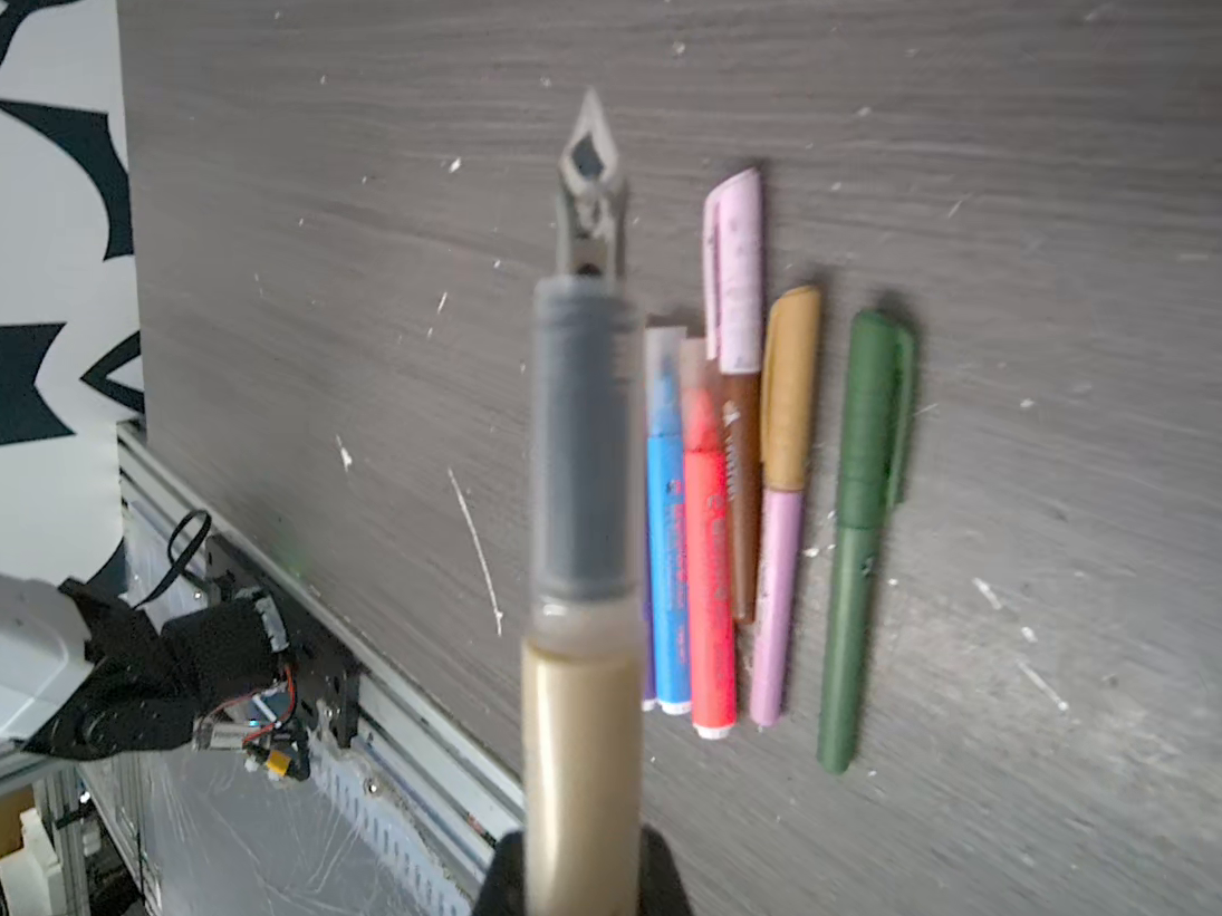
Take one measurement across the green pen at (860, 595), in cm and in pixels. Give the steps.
Physical size ≈ 13.5 cm
Endpoints: (844, 772), (887, 317)
Size in the image = √((887 − 844)² + (772 − 317)²) = 457 px
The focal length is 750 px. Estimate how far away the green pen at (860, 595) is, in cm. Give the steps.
Distance = focal length × physical size / size in the image = 750 × 13.5 / 457 = 22.2 cm
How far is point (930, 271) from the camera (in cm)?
20.7
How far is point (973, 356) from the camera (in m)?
0.20
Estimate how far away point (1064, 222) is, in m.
0.18
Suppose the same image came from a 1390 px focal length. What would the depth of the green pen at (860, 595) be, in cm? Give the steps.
Distance = focal length × physical size / size in the image = 1390 × 13.5 / 457 = 41.1 cm
